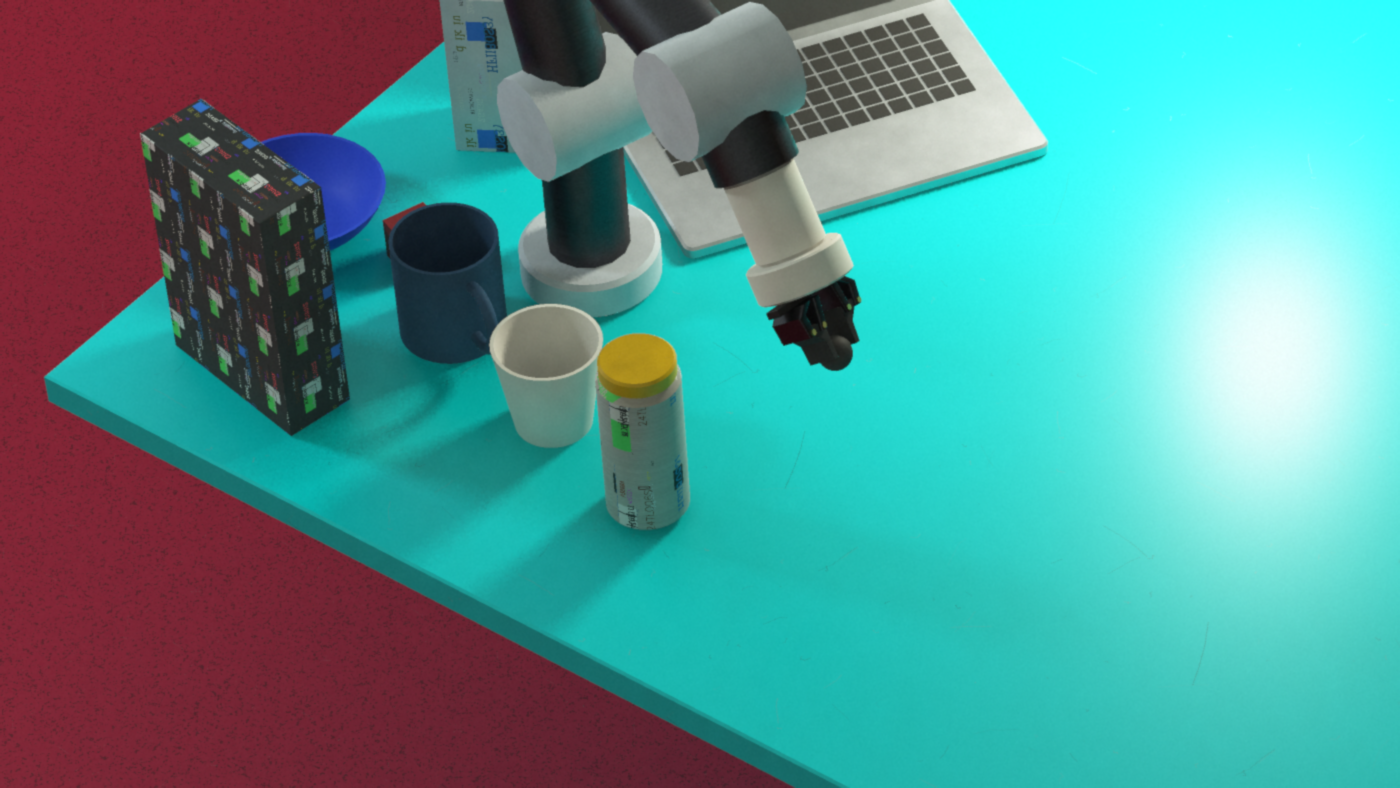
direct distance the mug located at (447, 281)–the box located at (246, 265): 0.6 feet
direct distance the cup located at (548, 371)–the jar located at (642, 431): 0.6 feet
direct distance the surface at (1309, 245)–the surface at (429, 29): 4.8 feet
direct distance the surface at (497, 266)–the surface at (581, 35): 0.7 feet
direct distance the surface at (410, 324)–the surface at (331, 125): 4.0 feet
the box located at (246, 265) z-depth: 12.0 feet
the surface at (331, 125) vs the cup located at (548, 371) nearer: the cup located at (548, 371)
